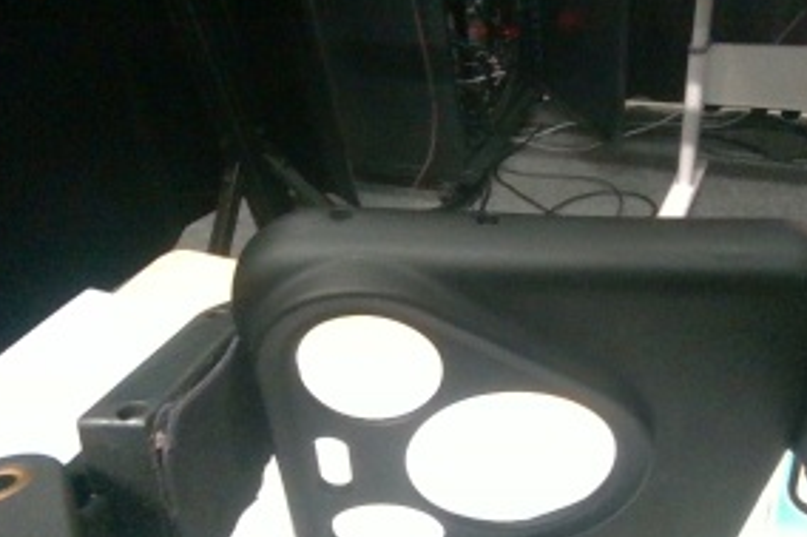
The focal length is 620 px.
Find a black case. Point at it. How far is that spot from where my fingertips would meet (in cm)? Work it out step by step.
Where the fingertips would meet: pixel (513, 330), depth ≈ 11.2 cm
Black case: pixel (677, 322), depth ≈ 7.4 cm
Forward = object depth - fingertip depth = 7.4 - 11.2 = -3.8 cm
Right of the fingertips ≈ 1.7 cm
Down from the fingertips ≈ -0.3 cm
Straight-line distance = sqrt(forward^2 + right^2 + down^2) = sqrt((-3.8)^2 + 1.7^2 + (-0.3)^2) = 4.2 cm
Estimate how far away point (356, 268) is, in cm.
7.1
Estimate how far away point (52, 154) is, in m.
1.154
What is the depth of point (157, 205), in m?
1.410
